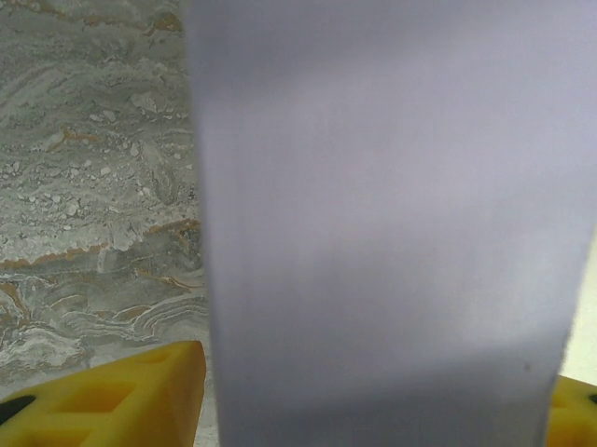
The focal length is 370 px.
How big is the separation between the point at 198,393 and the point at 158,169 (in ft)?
0.353

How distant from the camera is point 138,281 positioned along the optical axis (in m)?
0.174

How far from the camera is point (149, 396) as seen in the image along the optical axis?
0.064 metres

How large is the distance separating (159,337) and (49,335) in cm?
5.0

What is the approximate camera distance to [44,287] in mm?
167

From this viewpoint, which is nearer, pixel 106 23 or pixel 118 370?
pixel 118 370

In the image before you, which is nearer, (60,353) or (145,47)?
(145,47)

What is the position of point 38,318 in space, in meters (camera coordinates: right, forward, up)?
(-0.124, 0.170, -0.045)

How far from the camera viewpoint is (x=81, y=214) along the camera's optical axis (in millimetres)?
163

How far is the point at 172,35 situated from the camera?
15.3 cm

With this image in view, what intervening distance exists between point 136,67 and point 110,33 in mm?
16

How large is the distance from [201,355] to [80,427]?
0.036m

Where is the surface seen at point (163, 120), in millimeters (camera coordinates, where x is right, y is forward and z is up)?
(-61, 160, 45)

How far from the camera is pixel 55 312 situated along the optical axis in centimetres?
17.1

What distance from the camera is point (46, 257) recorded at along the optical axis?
16.4cm

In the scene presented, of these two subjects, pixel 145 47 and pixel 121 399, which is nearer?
pixel 121 399

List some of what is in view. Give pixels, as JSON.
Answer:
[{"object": "blurred lavender panel", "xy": [392, 214]}]

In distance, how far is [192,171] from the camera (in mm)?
167
